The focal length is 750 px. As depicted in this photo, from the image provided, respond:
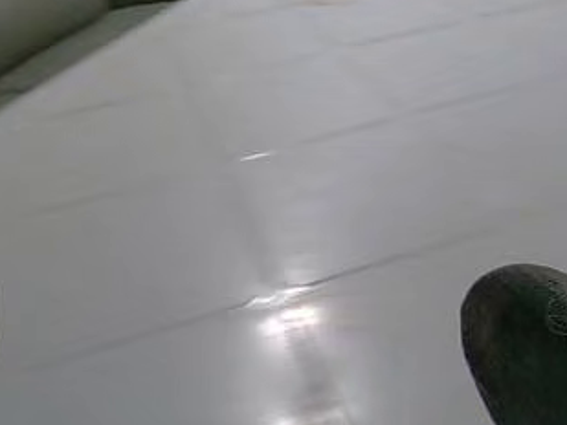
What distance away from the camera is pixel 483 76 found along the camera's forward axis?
0.485 meters

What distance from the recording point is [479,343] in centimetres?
10.2

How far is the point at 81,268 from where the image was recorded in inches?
12.07

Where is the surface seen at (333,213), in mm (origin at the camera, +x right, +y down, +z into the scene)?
(21, 1, 343)

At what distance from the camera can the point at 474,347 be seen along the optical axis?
104 millimetres

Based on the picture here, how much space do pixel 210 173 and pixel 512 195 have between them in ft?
0.467

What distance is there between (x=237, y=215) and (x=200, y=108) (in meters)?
0.138

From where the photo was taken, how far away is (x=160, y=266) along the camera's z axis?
0.307 metres

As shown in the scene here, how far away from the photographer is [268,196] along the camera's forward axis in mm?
359

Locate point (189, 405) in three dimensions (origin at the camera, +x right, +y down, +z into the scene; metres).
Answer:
(-0.030, 0.062, 0.234)

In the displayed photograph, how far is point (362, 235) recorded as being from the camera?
12.85 inches

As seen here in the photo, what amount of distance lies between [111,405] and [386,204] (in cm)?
16.8

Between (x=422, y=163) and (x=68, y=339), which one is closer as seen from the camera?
(x=68, y=339)

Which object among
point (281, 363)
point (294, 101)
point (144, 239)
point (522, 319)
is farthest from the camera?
point (294, 101)

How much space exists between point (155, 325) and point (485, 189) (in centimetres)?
17.3

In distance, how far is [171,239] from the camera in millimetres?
326

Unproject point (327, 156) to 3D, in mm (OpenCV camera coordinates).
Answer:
(21, -28, 394)

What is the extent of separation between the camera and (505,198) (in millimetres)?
354

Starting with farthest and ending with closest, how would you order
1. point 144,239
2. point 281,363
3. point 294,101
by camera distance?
point 294,101 > point 144,239 > point 281,363

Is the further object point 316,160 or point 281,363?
point 316,160

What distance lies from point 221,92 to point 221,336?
9.89 inches

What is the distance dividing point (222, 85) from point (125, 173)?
0.434ft

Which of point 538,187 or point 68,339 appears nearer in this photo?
point 68,339
